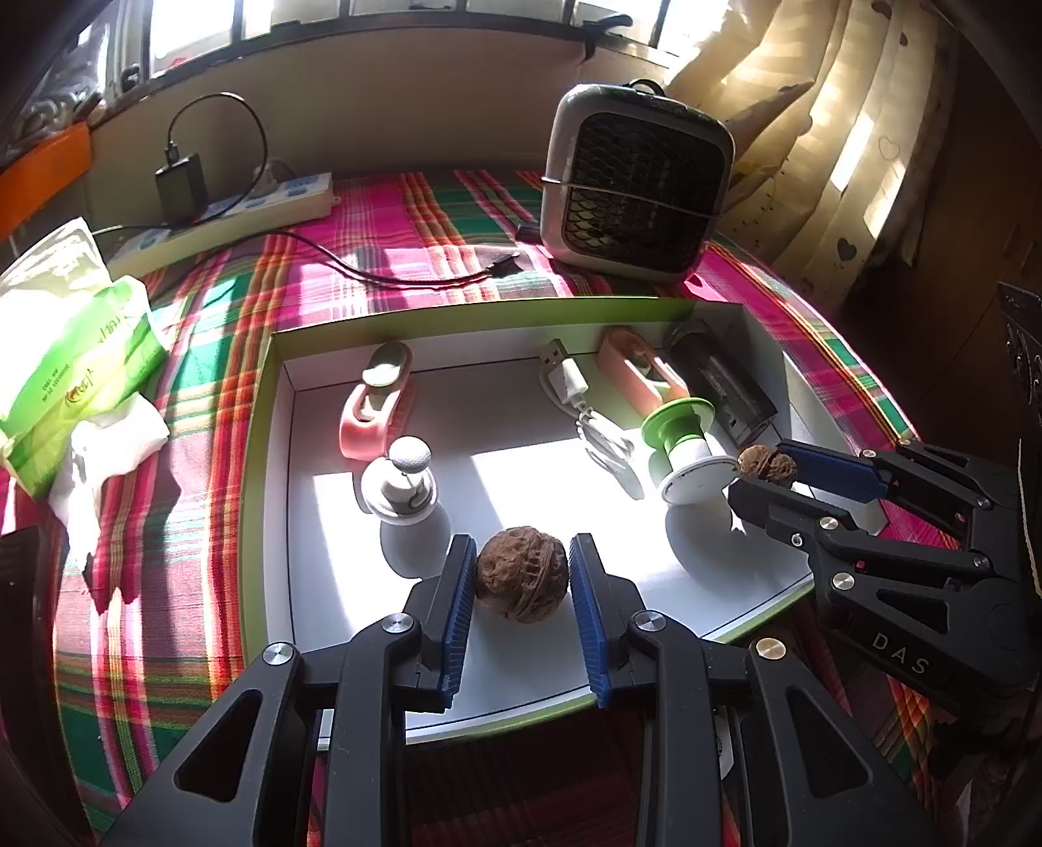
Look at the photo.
The wrinkled brown walnut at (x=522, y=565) stays where it is. Does the power strip need to be moved left or right to reach it? right
Assuming the power strip stays put, should the wrinkled brown walnut be carried down or up in the picture to reach it? up
Is the wrinkled brown walnut too wide for a 4.8 cm grip? no
relative to the camera, is the wrinkled brown walnut farther or closer than the power strip? closer
